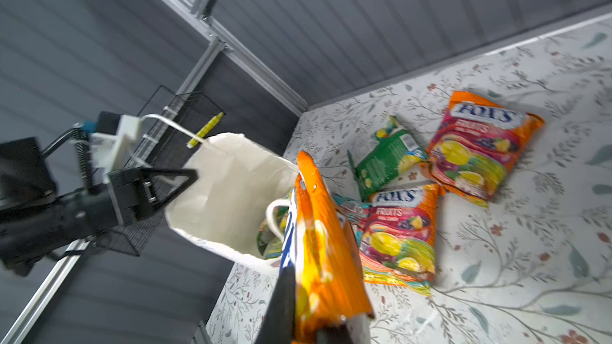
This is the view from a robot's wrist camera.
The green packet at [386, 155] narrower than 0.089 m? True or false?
False
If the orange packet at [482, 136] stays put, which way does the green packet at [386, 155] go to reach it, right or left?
Right
